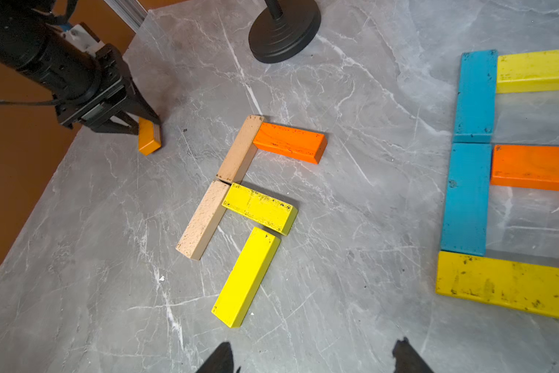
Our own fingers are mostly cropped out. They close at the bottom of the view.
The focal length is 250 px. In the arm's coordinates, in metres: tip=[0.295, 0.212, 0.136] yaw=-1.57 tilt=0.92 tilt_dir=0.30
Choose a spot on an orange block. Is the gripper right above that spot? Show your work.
Orange block: at (555, 168)
Where the gripper would land: (369, 341)
Offset right in the image ≈ 0.148 m
Offset up in the image ≈ 0.113 m
Image right, in the arm's axes = (cos(yaw), sin(yaw)) = (cos(-1.57), sin(-1.57)) = (0.001, -1.000)
Image up, in the arm's axes = (-sin(yaw), cos(yaw)) = (1.000, 0.001)
Move = offset right · image right + offset up · image up = 0.148 · (0.001, -1.000) + 0.113 · (1.000, 0.001) = (0.113, -0.148) m
New position = tip + move = (0.295, 0.212) + (0.113, -0.148) = (0.408, 0.064) m
Distance to move = √(0.113² + (-0.148)²) = 0.186 m
Lined up (within 0.02 m)? 0.186 ≥ 0.02, so no
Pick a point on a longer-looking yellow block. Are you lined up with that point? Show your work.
Longer-looking yellow block: at (230, 309)
Where the gripper would land: (369, 341)
Offset right in the image ≈ -0.130 m
Offset up in the image ≈ 0.024 m
Image right, in the arm's axes = (cos(yaw), sin(yaw)) = (cos(-1.57), sin(-1.57)) = (0.001, -1.000)
Image up, in the arm's axes = (-sin(yaw), cos(yaw)) = (1.000, 0.001)
Move = offset right · image right + offset up · image up = -0.130 · (0.001, -1.000) + 0.024 · (1.000, 0.001) = (0.024, 0.130) m
New position = tip + move = (0.295, 0.212) + (0.024, 0.130) = (0.319, 0.342) m
Distance to move = √(0.024² + 0.130²) = 0.132 m
Lined up (within 0.02 m)? 0.132 ≥ 0.02, so no
